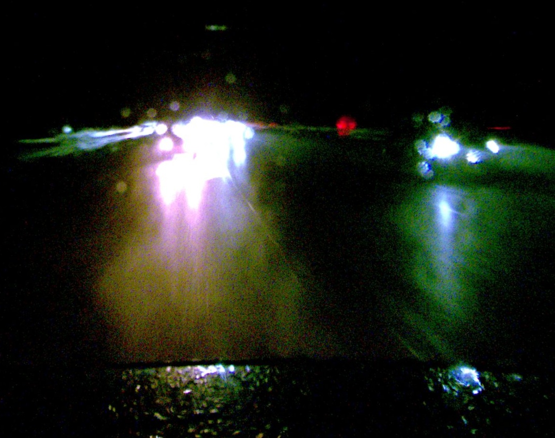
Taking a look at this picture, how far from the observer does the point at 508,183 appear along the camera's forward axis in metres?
12.3

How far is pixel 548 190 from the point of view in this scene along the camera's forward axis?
36.1ft

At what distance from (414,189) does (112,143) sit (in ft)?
86.8

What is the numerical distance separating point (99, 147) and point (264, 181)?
1939 cm

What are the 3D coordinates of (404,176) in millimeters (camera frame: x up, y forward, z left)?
(1209, 13754, -3472)

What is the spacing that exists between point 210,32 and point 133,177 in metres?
15.4

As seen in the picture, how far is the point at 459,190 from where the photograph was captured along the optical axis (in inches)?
439

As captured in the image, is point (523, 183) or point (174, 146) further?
point (174, 146)

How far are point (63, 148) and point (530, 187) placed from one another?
16928 millimetres

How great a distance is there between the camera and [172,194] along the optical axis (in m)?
11.0

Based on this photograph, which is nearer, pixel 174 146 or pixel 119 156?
pixel 174 146

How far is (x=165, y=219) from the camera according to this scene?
8.17 metres

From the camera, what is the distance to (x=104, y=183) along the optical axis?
1295 cm

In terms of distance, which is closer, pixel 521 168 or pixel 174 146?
pixel 521 168

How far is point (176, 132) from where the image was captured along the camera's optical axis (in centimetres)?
2072

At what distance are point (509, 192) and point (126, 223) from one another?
26.2 ft

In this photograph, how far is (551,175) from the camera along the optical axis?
13.7m

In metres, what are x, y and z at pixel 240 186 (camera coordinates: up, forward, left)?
(0.80, 12.13, 0.94)

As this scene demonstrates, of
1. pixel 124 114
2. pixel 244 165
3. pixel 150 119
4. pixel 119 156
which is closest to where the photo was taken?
pixel 244 165

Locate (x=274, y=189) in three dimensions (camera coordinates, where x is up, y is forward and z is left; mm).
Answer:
(705, 11640, 80)

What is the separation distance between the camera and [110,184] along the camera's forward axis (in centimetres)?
1293

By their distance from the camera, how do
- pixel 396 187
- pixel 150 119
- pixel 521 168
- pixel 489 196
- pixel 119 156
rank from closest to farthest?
pixel 489 196, pixel 396 187, pixel 521 168, pixel 119 156, pixel 150 119

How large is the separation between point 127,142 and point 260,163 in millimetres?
20842
